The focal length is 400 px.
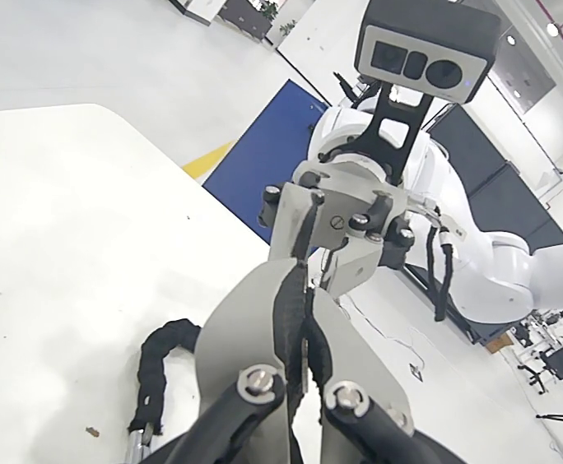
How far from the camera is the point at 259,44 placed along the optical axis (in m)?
7.29

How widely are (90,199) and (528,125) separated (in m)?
7.74

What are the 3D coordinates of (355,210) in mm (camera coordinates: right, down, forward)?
(42, -12, 229)

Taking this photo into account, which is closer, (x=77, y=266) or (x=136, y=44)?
(x=77, y=266)

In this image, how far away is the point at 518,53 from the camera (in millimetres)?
6386

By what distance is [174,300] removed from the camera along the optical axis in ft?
1.49

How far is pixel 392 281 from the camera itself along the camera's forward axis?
4034 millimetres

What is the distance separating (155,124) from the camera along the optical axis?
8.382 ft

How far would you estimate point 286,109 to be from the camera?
1180 millimetres

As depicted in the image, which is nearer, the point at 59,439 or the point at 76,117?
the point at 59,439

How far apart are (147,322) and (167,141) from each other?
2.25m

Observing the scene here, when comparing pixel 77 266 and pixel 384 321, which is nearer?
pixel 77 266

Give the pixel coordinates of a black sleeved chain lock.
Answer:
[155, 371]

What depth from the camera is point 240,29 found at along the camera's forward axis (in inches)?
277.10

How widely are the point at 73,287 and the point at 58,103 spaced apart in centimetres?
191.2

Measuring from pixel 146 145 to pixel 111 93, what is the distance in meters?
2.00

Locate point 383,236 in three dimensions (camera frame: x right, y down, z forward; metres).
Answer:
(0.058, 0.003, 0.224)

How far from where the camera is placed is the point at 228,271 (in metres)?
0.59
